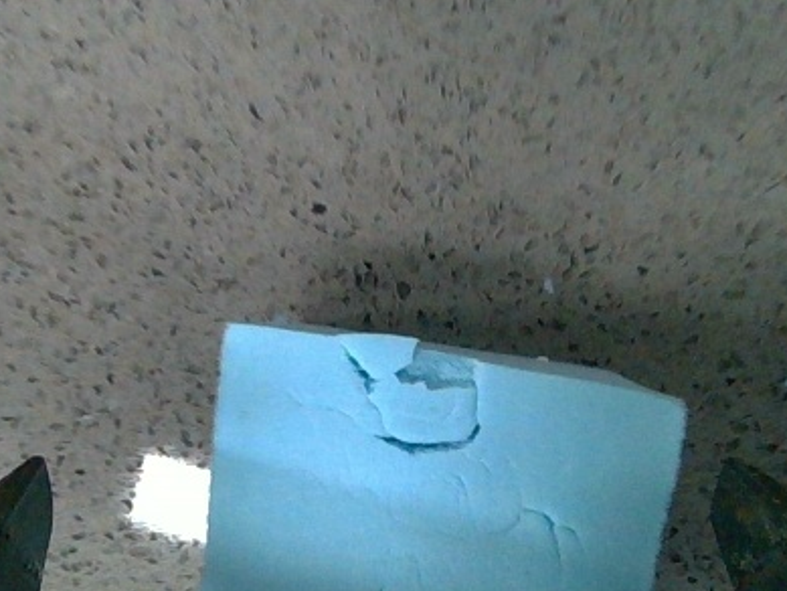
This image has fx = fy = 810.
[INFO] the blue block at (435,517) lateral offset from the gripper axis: Right: 0.9 centimetres.
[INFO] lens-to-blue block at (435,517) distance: 10.1 centimetres.
